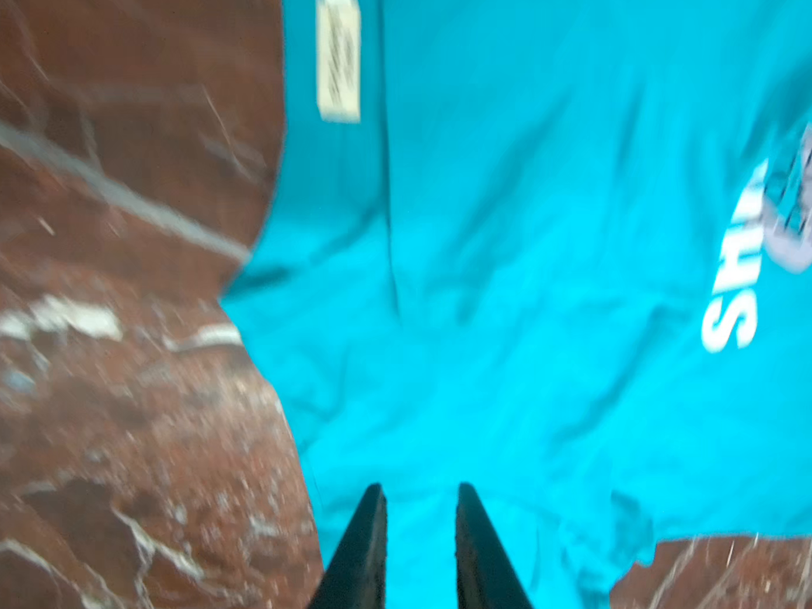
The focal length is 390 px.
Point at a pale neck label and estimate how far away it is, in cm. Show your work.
Position in the image: (339, 47)
Edges: (316, 46), (360, 46)
Size in the image = 360 - 316 = 44 px
True size ~ 1.7 cm
Depth = focal length * true size / size in the image = 390 * 1.7 / 44 = 15.1 cm
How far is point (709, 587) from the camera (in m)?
0.269
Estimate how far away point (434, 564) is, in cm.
22.1
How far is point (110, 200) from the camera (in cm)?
15.7
